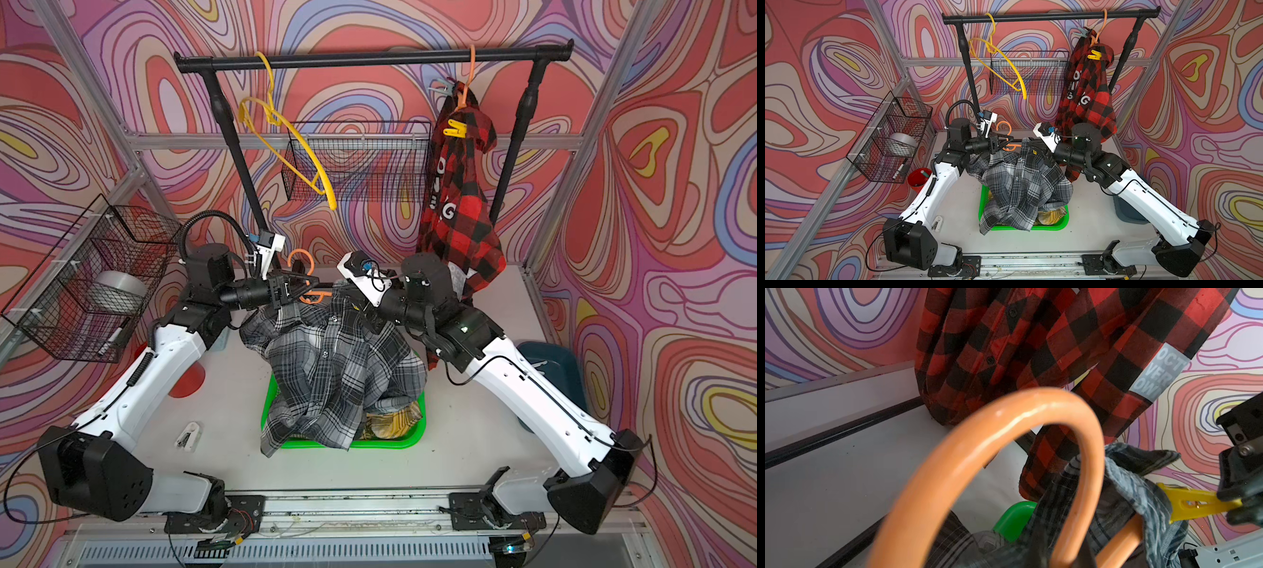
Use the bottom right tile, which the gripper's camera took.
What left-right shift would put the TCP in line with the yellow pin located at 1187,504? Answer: right: 3.5 inches
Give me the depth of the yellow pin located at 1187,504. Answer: 6.0 inches
